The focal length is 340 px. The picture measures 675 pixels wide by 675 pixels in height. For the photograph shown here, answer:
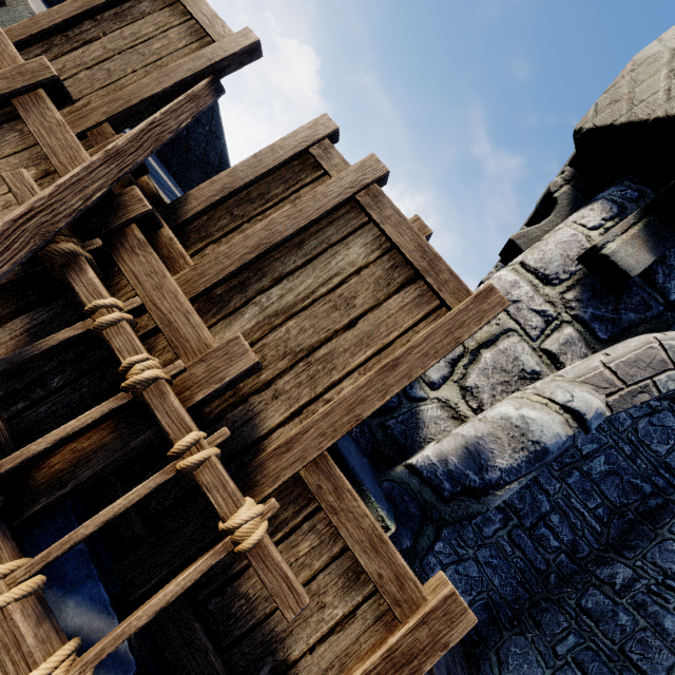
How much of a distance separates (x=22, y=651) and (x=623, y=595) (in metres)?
6.31

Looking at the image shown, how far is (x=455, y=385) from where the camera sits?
236 cm

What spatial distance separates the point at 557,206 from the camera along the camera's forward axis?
2893 mm

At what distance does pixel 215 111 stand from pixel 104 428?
3527mm

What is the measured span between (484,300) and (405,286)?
0.42 m

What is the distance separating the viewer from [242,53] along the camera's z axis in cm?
240

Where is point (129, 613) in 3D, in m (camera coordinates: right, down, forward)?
(-0.88, 1.17, 1.43)

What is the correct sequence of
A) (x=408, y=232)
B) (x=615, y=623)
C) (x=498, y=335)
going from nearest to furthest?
(x=408, y=232) → (x=498, y=335) → (x=615, y=623)

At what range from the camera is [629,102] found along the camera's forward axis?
2.39 m

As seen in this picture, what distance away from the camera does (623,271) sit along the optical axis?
2141mm

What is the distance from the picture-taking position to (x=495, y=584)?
213 inches

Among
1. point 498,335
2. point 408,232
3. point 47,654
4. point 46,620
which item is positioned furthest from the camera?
point 498,335

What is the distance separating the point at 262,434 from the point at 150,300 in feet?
2.66

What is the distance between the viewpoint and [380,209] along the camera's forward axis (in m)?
1.91

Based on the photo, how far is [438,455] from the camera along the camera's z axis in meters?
2.04

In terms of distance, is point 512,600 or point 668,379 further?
point 512,600

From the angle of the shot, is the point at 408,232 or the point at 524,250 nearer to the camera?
the point at 408,232

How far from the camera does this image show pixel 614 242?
2201 mm

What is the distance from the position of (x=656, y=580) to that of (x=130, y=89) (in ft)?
24.7

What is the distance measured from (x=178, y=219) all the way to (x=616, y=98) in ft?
10.6

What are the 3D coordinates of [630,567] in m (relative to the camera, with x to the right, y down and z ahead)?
(4.09, 3.22, 4.71)

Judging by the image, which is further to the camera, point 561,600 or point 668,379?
point 561,600

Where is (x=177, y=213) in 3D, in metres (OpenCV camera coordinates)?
(-0.97, -0.75, 2.05)
